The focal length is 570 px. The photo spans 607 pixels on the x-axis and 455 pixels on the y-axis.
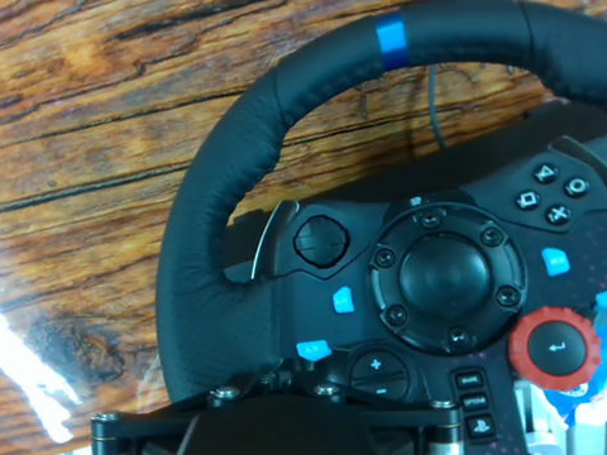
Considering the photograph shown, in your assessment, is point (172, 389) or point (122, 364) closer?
point (172, 389)

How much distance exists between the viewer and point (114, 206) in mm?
405

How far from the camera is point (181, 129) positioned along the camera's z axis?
1.244ft

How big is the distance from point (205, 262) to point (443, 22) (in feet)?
0.518

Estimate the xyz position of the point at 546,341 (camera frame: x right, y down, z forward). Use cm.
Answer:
(9.6, 4.5, 22.9)

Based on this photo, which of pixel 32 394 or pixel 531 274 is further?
pixel 32 394

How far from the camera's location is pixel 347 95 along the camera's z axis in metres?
0.376

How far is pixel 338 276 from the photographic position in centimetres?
25.7

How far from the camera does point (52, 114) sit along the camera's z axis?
36.7cm

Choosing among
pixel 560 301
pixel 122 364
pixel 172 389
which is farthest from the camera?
pixel 122 364

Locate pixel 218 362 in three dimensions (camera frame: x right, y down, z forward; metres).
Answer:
(-0.039, 0.062, 0.259)

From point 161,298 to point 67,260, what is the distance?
0.619ft

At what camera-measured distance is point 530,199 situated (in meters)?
0.245

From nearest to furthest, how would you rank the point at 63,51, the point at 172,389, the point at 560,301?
the point at 560,301 → the point at 172,389 → the point at 63,51

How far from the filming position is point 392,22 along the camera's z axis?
275mm

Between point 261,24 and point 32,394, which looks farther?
point 32,394

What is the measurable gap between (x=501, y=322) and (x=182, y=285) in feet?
0.466

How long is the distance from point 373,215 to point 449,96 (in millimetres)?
163

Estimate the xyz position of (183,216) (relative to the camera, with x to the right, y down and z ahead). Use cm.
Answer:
(-5.8, -0.5, 27.6)

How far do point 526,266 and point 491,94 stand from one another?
0.178 m

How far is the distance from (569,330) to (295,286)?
11.3 centimetres

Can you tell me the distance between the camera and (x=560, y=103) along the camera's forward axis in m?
0.374

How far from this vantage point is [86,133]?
1.232 feet
